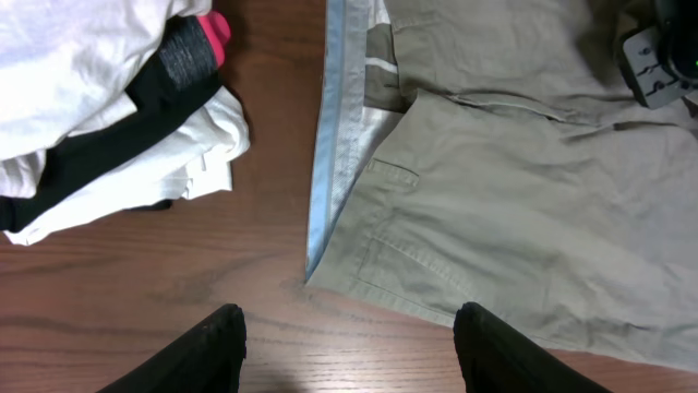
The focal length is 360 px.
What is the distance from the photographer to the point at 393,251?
344 millimetres

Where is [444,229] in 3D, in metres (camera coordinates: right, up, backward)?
(0.090, -0.033, -0.348)

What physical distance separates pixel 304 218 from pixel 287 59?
0.156 meters

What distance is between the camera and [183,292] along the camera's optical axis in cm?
32.6

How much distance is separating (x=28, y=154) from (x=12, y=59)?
0.054m

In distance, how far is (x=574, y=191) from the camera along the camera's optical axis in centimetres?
36.1

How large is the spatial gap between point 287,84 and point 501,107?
0.708 ft

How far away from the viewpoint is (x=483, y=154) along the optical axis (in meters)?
0.355

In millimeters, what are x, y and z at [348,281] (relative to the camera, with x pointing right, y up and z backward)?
(-4, -81, -340)

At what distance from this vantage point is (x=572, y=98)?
1.203 ft

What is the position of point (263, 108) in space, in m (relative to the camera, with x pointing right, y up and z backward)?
(-0.085, 0.084, -0.340)

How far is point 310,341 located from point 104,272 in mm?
199

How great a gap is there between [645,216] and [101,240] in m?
0.538

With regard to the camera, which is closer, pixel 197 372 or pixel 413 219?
pixel 197 372

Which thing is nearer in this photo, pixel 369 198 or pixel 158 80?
pixel 158 80

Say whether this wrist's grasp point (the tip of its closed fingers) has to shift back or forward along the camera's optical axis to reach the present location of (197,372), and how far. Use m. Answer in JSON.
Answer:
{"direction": "back", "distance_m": 0.028}

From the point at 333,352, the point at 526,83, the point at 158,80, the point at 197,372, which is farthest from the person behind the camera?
the point at 526,83

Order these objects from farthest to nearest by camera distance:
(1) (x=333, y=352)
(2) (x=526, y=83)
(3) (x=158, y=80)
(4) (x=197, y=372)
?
(2) (x=526, y=83), (1) (x=333, y=352), (3) (x=158, y=80), (4) (x=197, y=372)

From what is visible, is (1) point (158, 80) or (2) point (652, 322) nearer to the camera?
(1) point (158, 80)

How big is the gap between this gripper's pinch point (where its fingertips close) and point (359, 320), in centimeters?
25.9

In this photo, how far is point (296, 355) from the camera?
333 millimetres

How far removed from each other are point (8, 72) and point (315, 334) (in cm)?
28.9

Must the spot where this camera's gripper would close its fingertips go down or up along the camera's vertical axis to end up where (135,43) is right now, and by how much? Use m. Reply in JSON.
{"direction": "up", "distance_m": 0.130}

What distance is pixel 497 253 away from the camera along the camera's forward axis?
13.83 inches

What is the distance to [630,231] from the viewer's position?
36.4cm

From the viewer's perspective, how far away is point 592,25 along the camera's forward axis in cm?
37.2

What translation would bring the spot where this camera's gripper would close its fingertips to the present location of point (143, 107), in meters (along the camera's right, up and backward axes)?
(-0.148, 0.097, -0.155)
